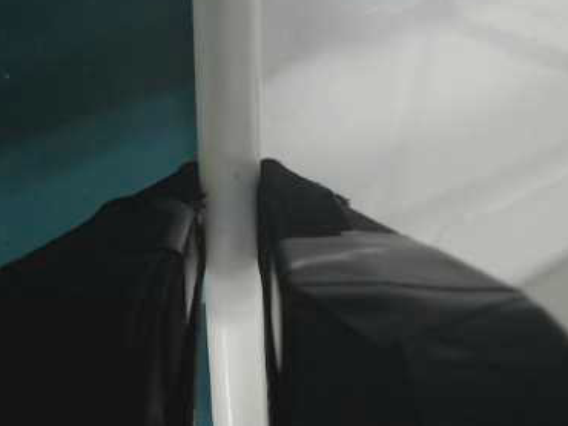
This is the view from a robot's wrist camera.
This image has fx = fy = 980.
Compute the depth of point (42,32) in camera coordinates. ~15.4 cm
Give me the direct distance from point (120,109) to point (68,0). ~2.3 cm
How far apart are point (49,189) and point (122,25) in real space, point to point? ~3.2 cm
How far is it from point (149,86) over to point (42,32)? ~2.3 cm
How far from the camera would you say point (49,189) is? ~17.0 cm
From this vantage point, how far off is point (120,109)? ~16.9 cm
